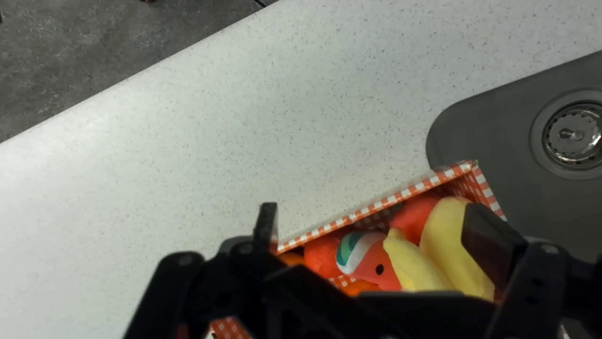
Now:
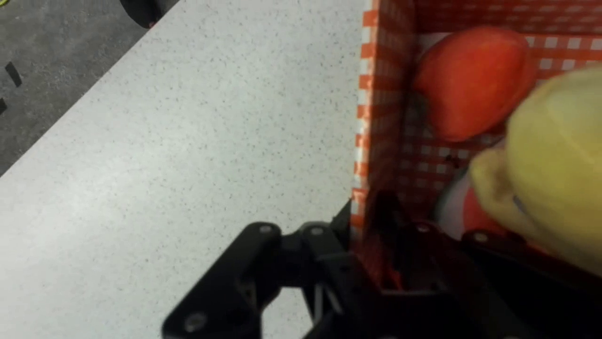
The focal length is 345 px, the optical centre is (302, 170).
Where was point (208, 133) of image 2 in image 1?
[191, 137]
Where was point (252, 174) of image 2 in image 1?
[216, 170]
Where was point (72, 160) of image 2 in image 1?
[84, 134]
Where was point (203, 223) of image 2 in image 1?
[175, 197]
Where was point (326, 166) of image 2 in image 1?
[265, 175]
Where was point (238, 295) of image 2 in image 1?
on the gripper
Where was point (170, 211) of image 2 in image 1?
[152, 184]
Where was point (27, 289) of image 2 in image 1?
[22, 223]
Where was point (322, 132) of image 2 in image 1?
[266, 153]
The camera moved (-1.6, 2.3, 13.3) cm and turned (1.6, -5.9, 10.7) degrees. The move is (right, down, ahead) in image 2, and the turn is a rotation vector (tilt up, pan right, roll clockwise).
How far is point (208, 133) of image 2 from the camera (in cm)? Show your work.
In image 1: (191, 137)
Lens distortion: small
Corrected for the turn = (191, 137) rotated by (-1.6, 5.9, -10.7) degrees = (226, 165)
Shift in y = 165 - 133 = 32 px
Pixels from centre = 165 - 170 = -5 px
Depth = (focal length * move down - pixels from centre * move ahead) / shift = (345 * 2.3 - (-5) * 13.3) / 32 = (793.5 - (-66.5)) / 32 = 860 / 32 = 26.9 cm
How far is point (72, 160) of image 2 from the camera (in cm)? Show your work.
In image 1: (84, 134)
Lens distortion: small
Corrected for the turn = (84, 134) rotated by (-1.6, 5.9, -10.7) degrees = (129, 181)
Shift in x = 129 - 72 = 57 px
Pixels from centre = 129 - 302 = -173 px
Depth = (focal length * move right - pixels from centre * move ahead) / shift = (345 * (-1.6) - (-173) * 13.3) / 57 = (-552 - (-2300.9)) / 57 = 1748.9 / 57 = 30.7 cm
